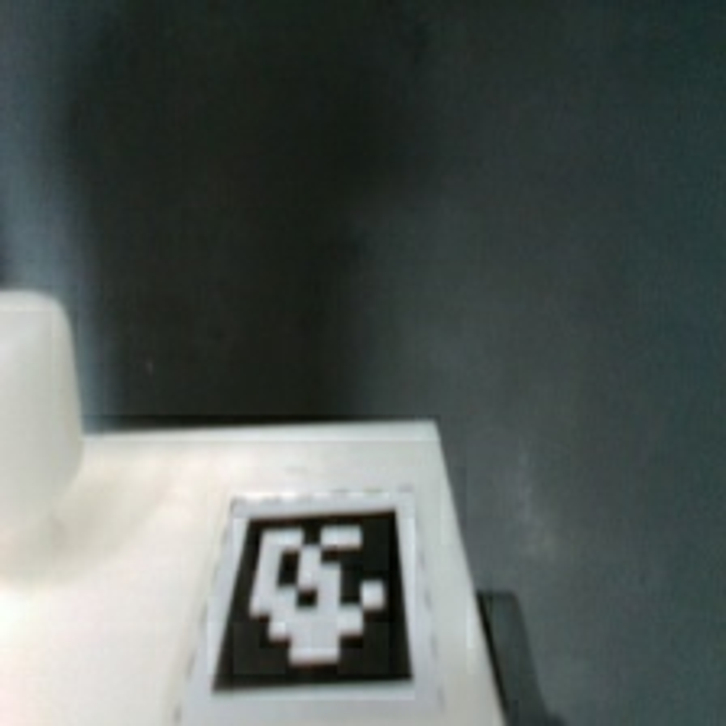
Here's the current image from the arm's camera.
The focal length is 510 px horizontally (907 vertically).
- Which lies at a shorter distance from the camera: point (513, 419) or point (241, 69)?
- point (241, 69)
- Looking at this photo, what's the depth of point (316, 387)?
- 128 millimeters
- Can you tell how far point (484, 351) is from the camera?
- 128 millimeters
- Can you tell how far point (546, 137) is from the camera?
- 117 millimeters
